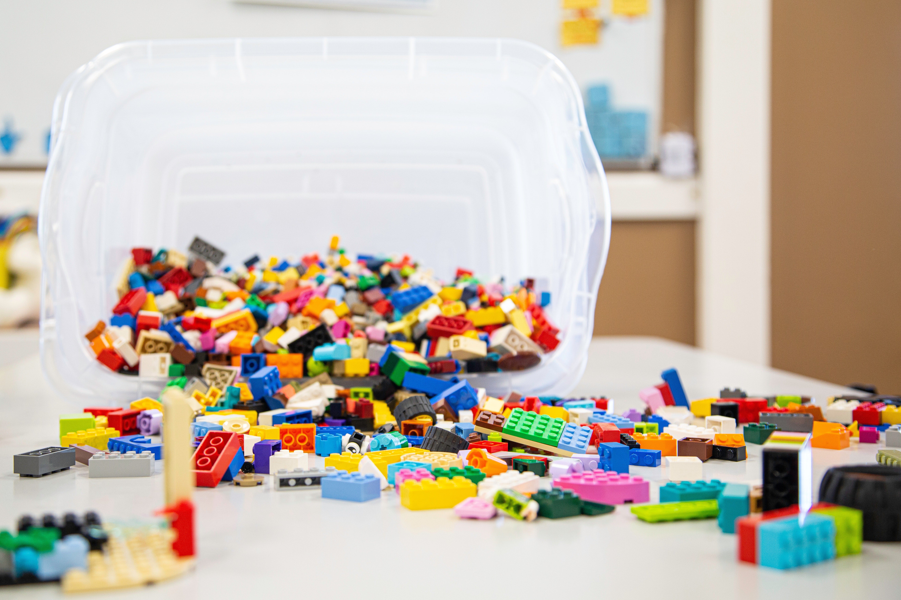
Measure the pink lego brick located at 605,487 for me, longest side. Answer: Estimated 0.033m.
Measure the pile of lego bricks located at 316,319 for me, longest side. Answer: Estimated 0.259m.
Measure the yellow lego brick located at 436,493 for me, longest side. Answer: Estimated 0.026m.
Measure the green lego brick located at 677,511 for me, longest side. Answer: Estimated 0.029m.
From where this photo was taken, how far away is the blue lego brick located at 795,541? Answer: It's 0.311m away.
Can you see whether the pile of lego bricks located at 316,319 or the pink lego brick located at 605,487 is farther from the camera? Answer: The more distant is the pile of lego bricks.
Not the pixel distance, the real one: how far is the green lego brick located at 677,511 from the pink lego brick located at 605,487? Answer: Straight line: 0.028m.
